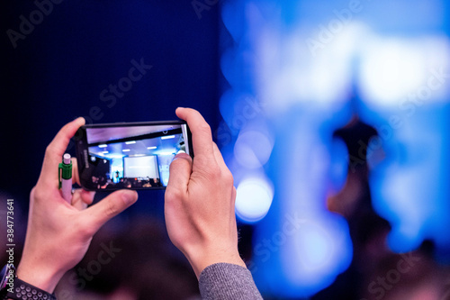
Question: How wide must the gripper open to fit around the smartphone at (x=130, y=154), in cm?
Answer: Around 7.9 cm across.

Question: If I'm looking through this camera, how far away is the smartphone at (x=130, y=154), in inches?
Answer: 20.4 in, roughly.

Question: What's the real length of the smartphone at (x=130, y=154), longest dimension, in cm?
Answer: close to 13.6 cm

